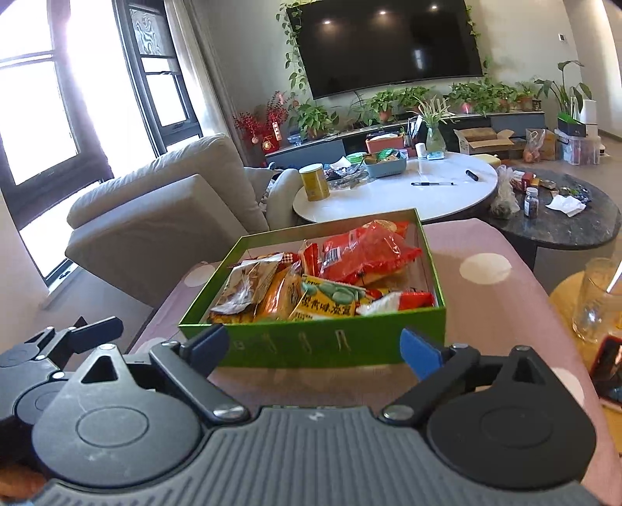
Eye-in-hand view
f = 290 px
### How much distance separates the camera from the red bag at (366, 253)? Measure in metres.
0.301 metres

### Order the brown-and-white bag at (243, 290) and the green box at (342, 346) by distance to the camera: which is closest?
The green box

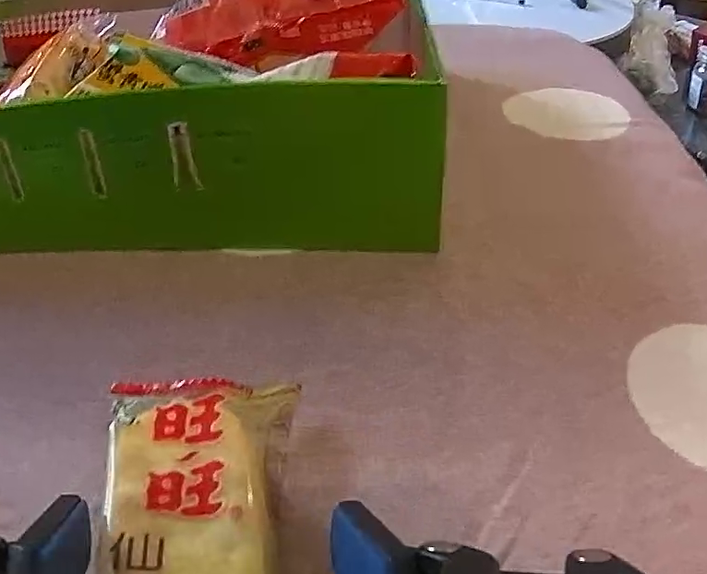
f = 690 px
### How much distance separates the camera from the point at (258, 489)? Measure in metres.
0.127 metres

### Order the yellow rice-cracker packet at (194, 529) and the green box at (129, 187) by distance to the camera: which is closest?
The yellow rice-cracker packet

